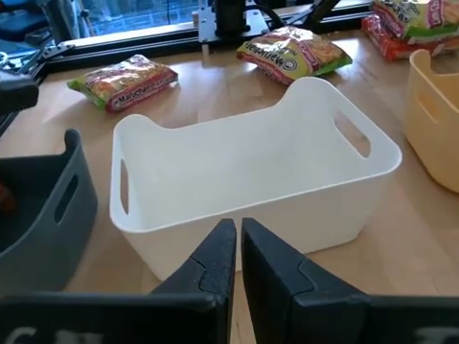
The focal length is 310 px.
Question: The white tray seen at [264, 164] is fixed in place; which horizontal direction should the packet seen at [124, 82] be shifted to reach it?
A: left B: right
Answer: B

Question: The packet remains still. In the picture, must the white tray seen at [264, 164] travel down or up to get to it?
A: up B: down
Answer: A

